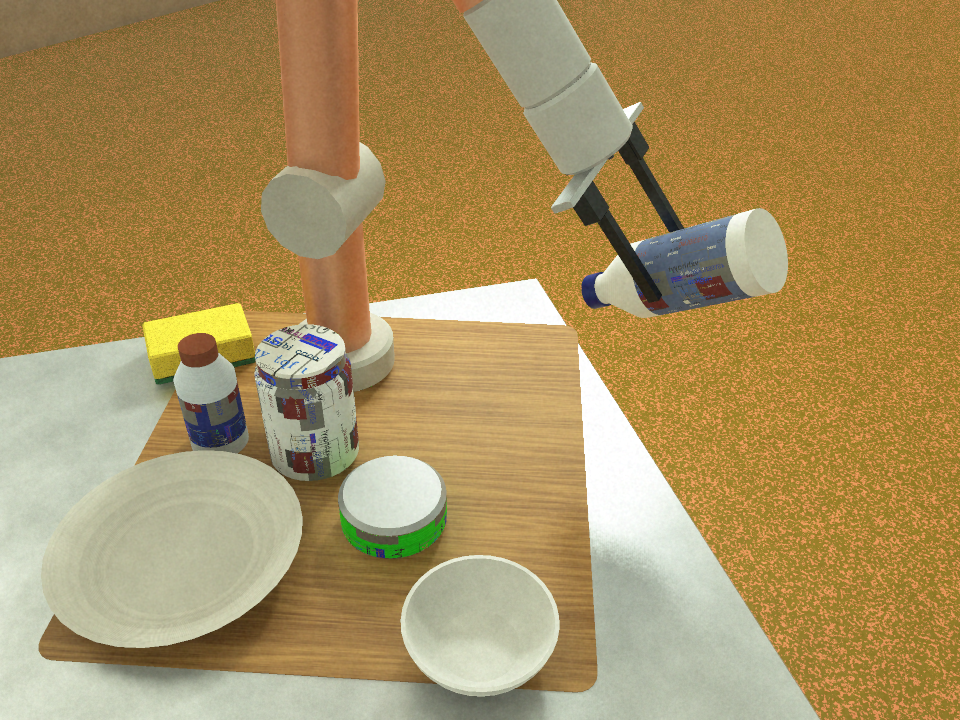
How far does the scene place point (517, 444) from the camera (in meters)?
0.745

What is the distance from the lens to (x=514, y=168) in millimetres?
2585

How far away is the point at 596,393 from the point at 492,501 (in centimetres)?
17.5

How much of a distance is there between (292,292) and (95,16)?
7.718 ft

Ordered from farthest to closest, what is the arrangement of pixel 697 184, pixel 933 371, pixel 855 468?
pixel 697 184 → pixel 933 371 → pixel 855 468

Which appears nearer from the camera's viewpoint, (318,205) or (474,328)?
(318,205)

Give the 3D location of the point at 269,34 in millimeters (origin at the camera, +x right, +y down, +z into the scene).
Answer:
(-915, -1415, 3613)

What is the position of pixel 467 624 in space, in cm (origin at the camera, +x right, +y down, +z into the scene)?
(-0.9, 18.9, 59.3)

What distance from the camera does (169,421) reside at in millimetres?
762

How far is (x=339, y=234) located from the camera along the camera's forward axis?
68.7 cm

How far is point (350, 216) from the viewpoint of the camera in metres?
0.685

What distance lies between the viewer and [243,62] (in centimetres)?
332.3

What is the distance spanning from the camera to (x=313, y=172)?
67.0 cm

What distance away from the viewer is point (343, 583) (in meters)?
0.624

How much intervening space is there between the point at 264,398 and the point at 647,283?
0.312 meters

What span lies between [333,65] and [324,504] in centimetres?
34.6

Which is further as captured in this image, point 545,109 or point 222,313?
point 222,313
